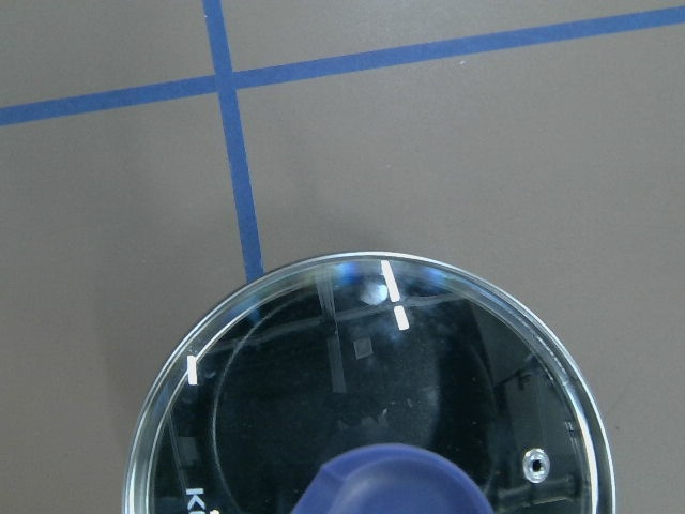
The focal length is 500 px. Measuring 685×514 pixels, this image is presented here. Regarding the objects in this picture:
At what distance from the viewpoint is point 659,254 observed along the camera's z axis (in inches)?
10.86

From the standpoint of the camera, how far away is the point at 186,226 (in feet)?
0.885

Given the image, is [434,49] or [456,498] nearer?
[456,498]

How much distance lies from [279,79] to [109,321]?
6.33 inches

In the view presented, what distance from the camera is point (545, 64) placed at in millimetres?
281

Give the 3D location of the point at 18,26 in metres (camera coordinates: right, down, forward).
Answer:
(-0.180, -0.129, 0.273)

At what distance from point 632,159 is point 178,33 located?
0.263 m

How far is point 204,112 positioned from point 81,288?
0.116 meters

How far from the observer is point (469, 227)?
27.4 centimetres

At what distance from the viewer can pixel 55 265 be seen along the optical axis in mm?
267

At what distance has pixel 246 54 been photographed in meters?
0.276

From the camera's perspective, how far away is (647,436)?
27.0 centimetres

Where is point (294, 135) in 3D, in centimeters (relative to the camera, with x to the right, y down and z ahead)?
(-2.6, -6.8, 27.4)

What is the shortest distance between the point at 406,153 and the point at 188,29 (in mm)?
139

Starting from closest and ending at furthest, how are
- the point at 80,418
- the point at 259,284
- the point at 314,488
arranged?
the point at 314,488 → the point at 259,284 → the point at 80,418

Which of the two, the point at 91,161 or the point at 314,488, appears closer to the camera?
the point at 314,488

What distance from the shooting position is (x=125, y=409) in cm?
26.3

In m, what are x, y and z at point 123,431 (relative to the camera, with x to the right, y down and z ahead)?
(-0.115, 0.091, 0.262)

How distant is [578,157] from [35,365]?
316 mm

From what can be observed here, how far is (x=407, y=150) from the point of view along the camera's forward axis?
27.6 centimetres

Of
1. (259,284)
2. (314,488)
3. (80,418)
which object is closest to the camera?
(314,488)

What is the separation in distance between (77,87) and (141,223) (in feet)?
0.275

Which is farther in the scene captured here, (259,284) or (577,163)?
(577,163)
